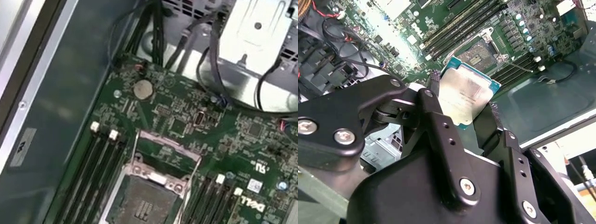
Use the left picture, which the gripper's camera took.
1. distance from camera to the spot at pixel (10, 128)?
0.214 metres.
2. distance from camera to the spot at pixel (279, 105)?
0.359 metres.
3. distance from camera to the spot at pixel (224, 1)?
0.301 metres.
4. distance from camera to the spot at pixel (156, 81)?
0.361 metres.
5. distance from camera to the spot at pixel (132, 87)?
0.360 metres.
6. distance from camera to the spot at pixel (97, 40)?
0.298 metres.
